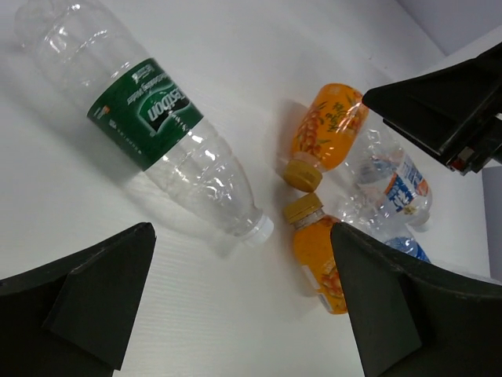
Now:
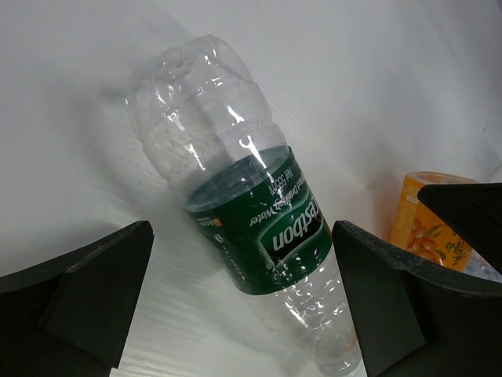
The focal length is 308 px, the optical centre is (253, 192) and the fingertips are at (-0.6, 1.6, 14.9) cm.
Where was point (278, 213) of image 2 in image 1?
[146, 93]
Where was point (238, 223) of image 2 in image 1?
[120, 106]
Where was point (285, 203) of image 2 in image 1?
[151, 87]
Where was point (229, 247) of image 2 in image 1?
[120, 127]
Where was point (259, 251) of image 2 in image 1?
[142, 124]
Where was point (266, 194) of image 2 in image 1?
[132, 80]
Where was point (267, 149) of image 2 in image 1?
[128, 52]
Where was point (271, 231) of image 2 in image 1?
[145, 106]
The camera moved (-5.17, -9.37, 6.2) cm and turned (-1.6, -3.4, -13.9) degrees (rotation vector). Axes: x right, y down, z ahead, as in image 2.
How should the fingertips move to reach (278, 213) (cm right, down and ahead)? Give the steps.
Same point in image 1: (146, 93)
Lens distortion: small
With the camera's turn undone = (146, 93) rotated by (1.6, 3.4, 13.9) degrees = (192, 65)
Shift in y = 65 - 213 = -148 px
Pixels from centre = 65 - 192 = -127 px
Depth = (focal length × move down - pixels from centre × move ahead) / shift = (308 × (-9.37) - (-127) × 6.2) / (-148) = (-2885.96 - (-787.4)) / (-148) = -2098.56 / (-148) = 14.2 cm
Right of the camera = (x - centre x) × depth / focal length = (278 - 253) × 14.2 / 308 = 1.2 cm
Down from the camera = (y - centre y) × depth / focal length = (213 - 192) × 14.2 / 308 = 1.0 cm
From the fingertips = (right, down, depth) - fingertips = (1.2, 1.0, 14.2) - (-0.6, 1.6, 14.9) = (1.8, -0.6, -0.7) cm
If I closed now, would that point be between the fingertips? yes
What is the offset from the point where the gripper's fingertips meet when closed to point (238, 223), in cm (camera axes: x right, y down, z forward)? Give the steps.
Same point in image 1: (120, 106)
Lens distortion: small
With the camera's turn undone = (120, 106) rotated by (1.6, 3.4, 13.9) degrees = (165, 72)
Shift in y = 72 - 223 = -151 px
Pixels from centre = 72 - 192 = -120 px
Depth = (focal length × move down - pixels from centre × move ahead) / shift = (308 × (-9.37) - (-120) × 6.2) / (-151) = (-2885.96 - (-744)) / (-151) = -2141.96 / (-151) = 14.2 cm
Right of the camera = (x - centre x) × depth / focal length = (238 - 253) × 14.2 / 308 = -0.7 cm
Down from the camera = (y - centre y) × depth / focal length = (223 - 192) × 14.2 / 308 = 1.4 cm
From the fingertips = (right, down, depth) - fingertips = (-0.7, 1.4, 14.2) - (-0.6, 1.6, 14.9) = (-0.1, -0.2, -0.7) cm
If I closed now, would that point be between the fingertips? yes
